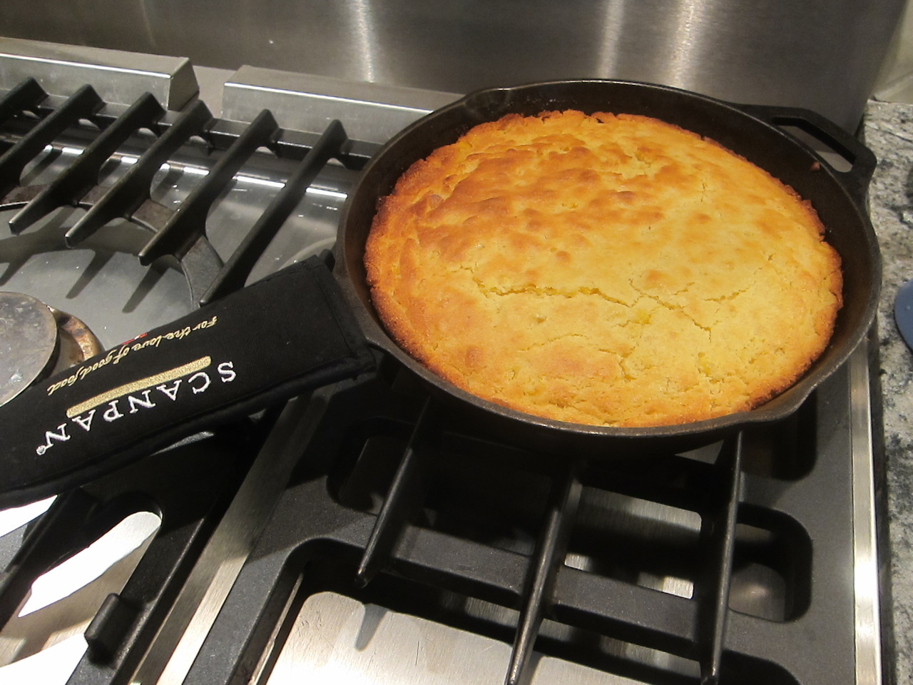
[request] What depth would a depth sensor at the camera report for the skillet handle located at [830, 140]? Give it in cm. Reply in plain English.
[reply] 55.3 cm, roughly.
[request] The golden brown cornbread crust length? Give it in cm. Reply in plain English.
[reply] Probably 27.0 cm.
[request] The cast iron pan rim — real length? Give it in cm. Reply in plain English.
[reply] That's around 25.7 cm.
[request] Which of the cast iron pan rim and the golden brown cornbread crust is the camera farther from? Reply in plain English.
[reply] I think the golden brown cornbread crust.
